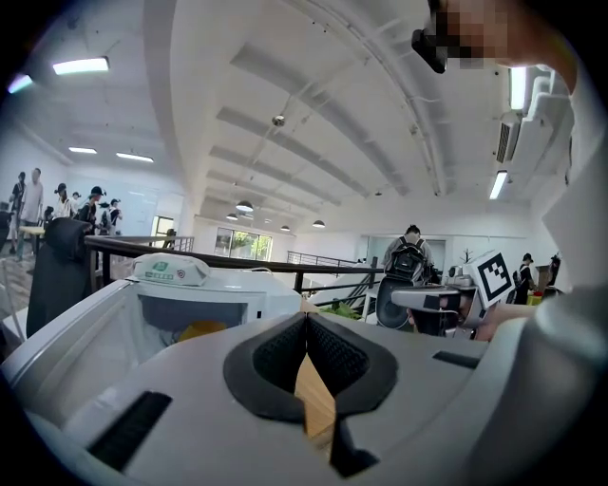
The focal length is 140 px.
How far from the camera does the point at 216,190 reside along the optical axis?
15.816 feet

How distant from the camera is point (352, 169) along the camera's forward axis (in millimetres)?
3812

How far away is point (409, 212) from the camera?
4.262 metres

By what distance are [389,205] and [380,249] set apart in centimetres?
171.6

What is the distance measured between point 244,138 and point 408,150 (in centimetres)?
381.2

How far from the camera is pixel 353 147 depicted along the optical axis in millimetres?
2917

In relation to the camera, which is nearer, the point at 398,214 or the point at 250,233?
the point at 398,214

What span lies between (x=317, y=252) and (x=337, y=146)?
4.216 metres

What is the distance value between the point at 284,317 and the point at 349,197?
6.255 meters

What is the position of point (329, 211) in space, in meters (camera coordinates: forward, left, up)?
(6.271, -1.049, 1.349)

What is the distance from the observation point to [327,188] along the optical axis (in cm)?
520.0

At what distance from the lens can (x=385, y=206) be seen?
483.3 cm

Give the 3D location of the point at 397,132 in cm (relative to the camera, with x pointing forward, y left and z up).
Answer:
(213.3, -180.4, 214.6)

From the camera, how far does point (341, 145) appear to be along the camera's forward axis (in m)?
2.945

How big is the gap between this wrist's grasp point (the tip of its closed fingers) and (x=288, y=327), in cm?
3.3

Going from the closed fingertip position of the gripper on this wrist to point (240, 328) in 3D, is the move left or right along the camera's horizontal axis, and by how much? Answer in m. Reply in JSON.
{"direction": "left", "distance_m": 0.048}

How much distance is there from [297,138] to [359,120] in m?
1.431

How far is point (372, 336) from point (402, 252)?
145.2 centimetres

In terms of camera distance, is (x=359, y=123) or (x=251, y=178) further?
(x=251, y=178)

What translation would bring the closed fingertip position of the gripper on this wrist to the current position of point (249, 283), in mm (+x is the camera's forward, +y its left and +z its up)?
(293, 175, -72)

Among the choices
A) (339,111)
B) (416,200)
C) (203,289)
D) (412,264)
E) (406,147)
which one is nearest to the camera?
(203,289)

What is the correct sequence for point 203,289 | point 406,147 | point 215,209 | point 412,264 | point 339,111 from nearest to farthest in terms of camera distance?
point 203,289 → point 412,264 → point 339,111 → point 406,147 → point 215,209

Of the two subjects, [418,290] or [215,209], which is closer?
[418,290]

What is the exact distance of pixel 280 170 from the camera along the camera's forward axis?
4305 mm

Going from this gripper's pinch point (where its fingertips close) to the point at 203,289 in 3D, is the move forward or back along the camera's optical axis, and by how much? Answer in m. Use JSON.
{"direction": "forward", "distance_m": 0.176}

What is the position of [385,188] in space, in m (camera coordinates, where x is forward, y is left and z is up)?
(4.237, -2.623, 1.753)

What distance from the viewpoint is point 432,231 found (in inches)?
147.05
